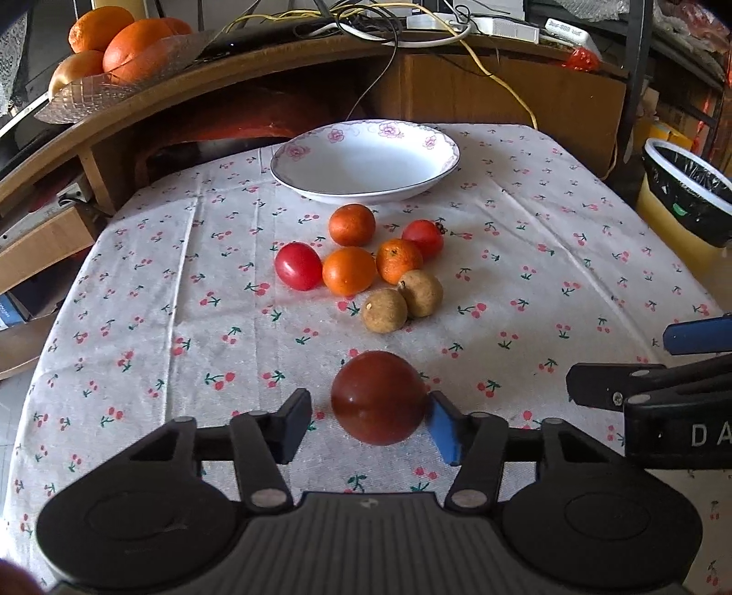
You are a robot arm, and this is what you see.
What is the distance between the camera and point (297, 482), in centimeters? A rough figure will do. 14 cm
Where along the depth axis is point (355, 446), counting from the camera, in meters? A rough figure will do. 0.15 m
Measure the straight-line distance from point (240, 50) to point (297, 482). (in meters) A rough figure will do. 0.49 m
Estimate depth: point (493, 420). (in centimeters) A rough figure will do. 9 cm
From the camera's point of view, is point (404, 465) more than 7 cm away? yes
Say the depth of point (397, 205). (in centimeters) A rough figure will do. 29 cm
